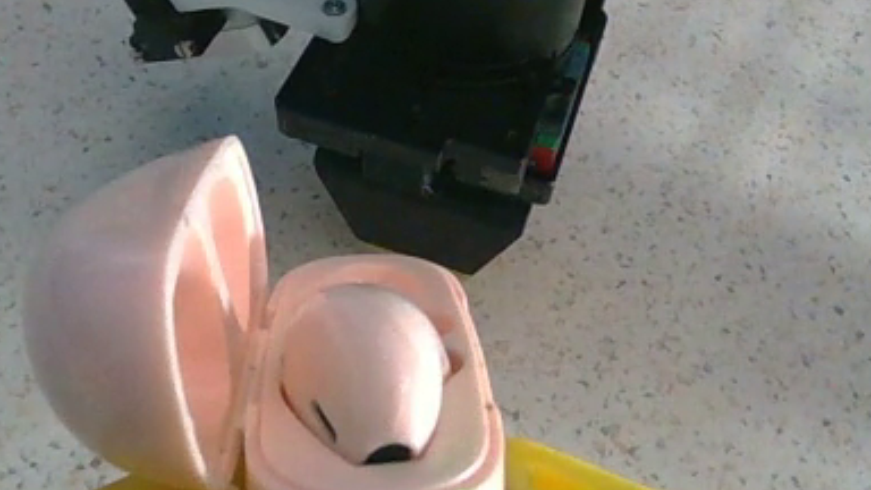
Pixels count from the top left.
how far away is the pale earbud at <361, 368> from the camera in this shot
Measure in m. 0.07 m.
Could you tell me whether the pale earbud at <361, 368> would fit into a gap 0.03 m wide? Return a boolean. True
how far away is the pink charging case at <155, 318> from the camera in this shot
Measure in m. 0.06 m.
